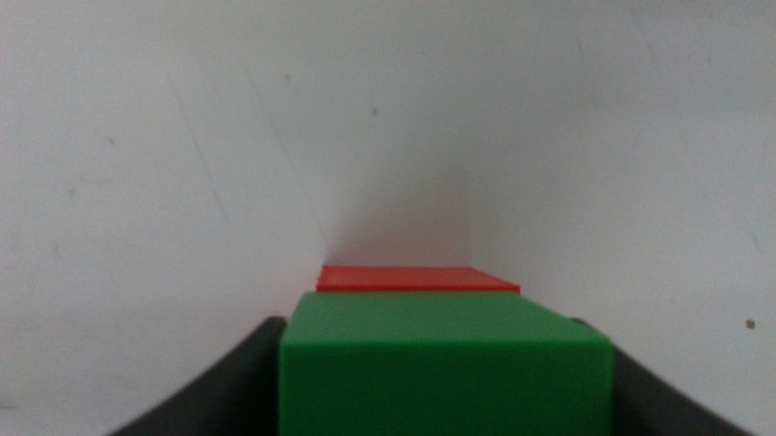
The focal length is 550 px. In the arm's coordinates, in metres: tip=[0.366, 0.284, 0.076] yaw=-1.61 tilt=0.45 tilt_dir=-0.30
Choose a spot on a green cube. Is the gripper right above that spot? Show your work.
Green cube: at (443, 362)
Spot straight below the gripper: (413, 368)
Error right in the picture ~ -0.001 m
Error up in the picture ~ 0.007 m
Picture right, in the arm's axes = (cos(yaw), sin(yaw)) = (cos(-1.61), sin(-1.61)) = (-0.039, -0.999)
Picture up, in the arm's axes = (-sin(yaw), cos(yaw)) = (0.999, -0.039)
Move = error right * picture right + error up * picture up = -0.001 * (-0.039, -0.999) + 0.007 * (0.999, -0.039) = (0.007, 0.001) m
New position = tip + move = (0.366, 0.284) + (0.007, 0.001) = (0.373, 0.285) m
Length of the move = sqrt(0.007**2 + 0.001**2) = 0.007 m
Lined up (within 0.02 m)? 0.007 < 0.02, so yes
